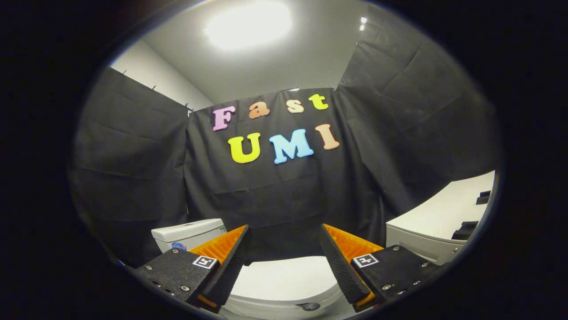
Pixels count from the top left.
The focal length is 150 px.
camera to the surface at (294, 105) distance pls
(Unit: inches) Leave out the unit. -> 63.5
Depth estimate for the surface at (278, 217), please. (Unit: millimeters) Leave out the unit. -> 1110
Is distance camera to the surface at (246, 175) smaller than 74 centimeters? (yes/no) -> No.
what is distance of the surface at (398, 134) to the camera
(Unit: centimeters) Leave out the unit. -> 76.3
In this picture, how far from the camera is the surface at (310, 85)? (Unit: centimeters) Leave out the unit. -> 284.2
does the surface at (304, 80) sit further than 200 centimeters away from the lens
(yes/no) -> Yes.
